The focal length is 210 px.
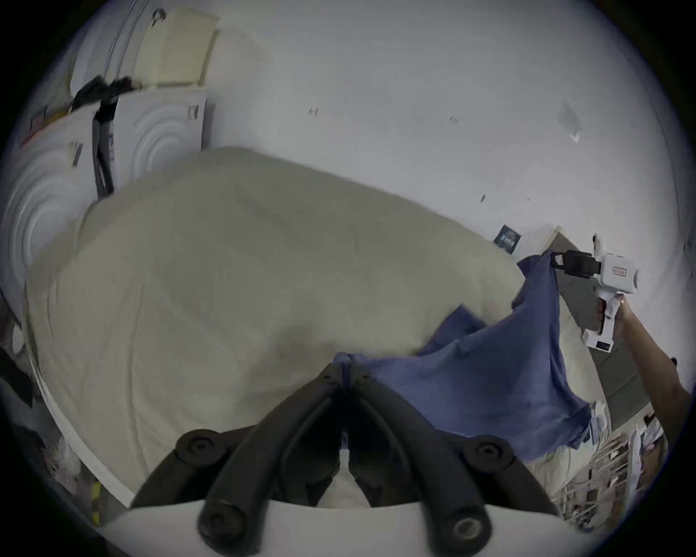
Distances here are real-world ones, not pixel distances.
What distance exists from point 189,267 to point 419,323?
0.396m

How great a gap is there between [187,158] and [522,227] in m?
1.810

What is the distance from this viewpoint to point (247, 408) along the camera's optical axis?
17.6 centimetres

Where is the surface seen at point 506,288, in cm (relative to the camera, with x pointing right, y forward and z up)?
(54.5, 57.4, -3.0)

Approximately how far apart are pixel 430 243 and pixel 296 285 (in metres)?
0.458

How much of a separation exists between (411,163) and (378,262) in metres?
0.733

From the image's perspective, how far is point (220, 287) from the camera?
10.46 inches

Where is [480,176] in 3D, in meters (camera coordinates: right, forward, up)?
(0.682, 0.835, 0.534)

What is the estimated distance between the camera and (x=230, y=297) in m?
0.260

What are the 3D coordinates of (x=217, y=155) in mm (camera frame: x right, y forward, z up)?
(-584, 685, 550)

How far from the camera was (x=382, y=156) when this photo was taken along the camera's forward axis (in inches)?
34.41

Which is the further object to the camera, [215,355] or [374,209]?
[374,209]

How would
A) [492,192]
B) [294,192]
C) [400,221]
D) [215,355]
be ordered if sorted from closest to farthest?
[215,355] → [294,192] → [400,221] → [492,192]

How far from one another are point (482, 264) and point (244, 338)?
75.2cm

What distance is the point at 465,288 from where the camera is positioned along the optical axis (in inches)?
18.66

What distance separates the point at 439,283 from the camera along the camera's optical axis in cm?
44.4

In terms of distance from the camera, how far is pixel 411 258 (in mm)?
489

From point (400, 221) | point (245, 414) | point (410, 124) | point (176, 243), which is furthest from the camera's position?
point (410, 124)

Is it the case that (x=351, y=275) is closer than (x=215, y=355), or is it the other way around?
(x=215, y=355)

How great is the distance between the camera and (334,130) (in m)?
0.822

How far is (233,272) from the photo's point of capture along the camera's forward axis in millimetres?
291

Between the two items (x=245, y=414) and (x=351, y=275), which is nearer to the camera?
(x=245, y=414)

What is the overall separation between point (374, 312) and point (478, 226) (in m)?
1.050
